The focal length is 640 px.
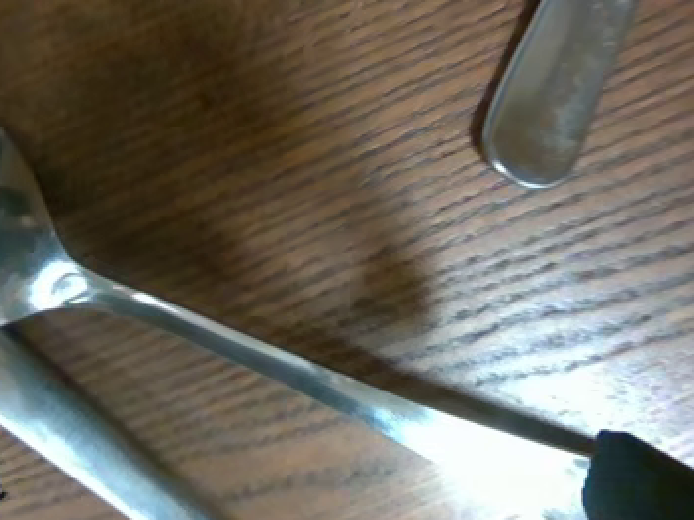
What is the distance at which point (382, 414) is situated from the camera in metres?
0.126

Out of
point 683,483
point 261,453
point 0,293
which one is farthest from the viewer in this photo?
point 261,453

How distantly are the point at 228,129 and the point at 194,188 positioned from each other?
1.2cm

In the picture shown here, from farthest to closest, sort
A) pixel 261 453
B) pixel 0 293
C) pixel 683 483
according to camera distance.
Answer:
pixel 261 453
pixel 0 293
pixel 683 483

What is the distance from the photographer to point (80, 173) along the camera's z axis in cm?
10.2

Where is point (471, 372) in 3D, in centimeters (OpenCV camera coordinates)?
(2.4, 2.2, 12.8)

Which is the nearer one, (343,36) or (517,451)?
(343,36)

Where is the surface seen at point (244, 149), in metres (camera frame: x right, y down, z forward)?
(-0.018, -0.019, 0.107)

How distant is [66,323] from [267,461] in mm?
46

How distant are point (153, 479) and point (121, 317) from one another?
33 millimetres

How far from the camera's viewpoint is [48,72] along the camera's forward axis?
97 millimetres

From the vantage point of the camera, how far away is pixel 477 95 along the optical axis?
11.3cm

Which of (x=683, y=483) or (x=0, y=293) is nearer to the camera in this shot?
(x=683, y=483)

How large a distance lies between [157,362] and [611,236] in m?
0.088

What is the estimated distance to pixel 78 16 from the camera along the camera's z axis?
9.6 centimetres

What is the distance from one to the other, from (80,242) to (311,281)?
0.134 feet

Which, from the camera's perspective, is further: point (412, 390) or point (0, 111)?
point (412, 390)

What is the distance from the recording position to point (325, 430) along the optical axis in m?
0.125

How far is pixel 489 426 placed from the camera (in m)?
0.132

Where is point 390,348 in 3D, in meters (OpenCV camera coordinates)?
(0.008, 0.017, 0.123)

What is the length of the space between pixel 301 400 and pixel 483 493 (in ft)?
0.145

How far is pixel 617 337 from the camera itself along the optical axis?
5.21 inches

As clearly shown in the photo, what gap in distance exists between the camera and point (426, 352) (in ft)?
0.409
